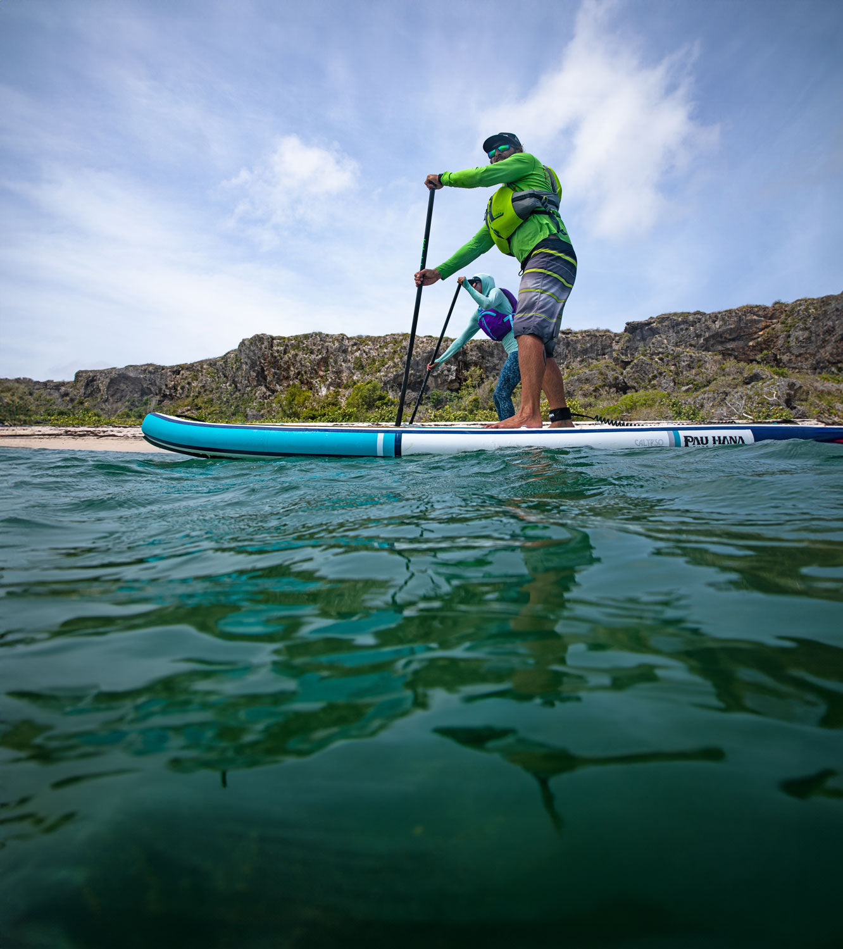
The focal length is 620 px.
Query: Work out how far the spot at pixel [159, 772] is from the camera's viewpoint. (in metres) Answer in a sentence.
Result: The range from the camera to the spot at pixel [159, 772] is 1.054 metres.
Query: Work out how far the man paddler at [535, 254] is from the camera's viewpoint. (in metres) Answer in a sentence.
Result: The range from the camera to the man paddler at [535, 254] is 3.625 metres.
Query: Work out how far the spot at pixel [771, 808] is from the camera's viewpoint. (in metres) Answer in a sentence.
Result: The range from the camera to the spot at pixel [771, 808] is 1.000 metres.
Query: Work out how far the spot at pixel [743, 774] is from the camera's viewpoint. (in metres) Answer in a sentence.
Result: The range from the camera to the spot at pixel [743, 774] is 1.031 metres.
